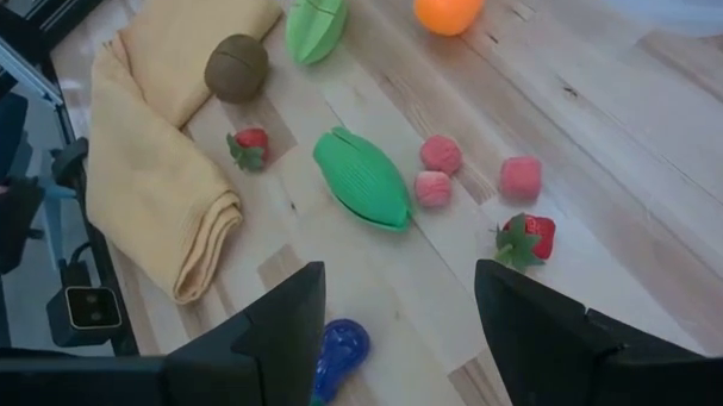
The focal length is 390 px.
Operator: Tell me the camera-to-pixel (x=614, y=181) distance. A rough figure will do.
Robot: 251 mm
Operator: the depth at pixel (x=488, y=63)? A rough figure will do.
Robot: 306 mm
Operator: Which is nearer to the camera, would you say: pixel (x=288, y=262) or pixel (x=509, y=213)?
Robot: pixel (x=509, y=213)
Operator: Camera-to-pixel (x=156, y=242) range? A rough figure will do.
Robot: 356 mm
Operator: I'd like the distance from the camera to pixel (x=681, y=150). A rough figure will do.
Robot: 242 mm
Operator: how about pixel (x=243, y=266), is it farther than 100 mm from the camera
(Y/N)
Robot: Y
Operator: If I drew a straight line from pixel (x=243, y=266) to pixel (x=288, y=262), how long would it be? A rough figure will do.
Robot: 45 mm
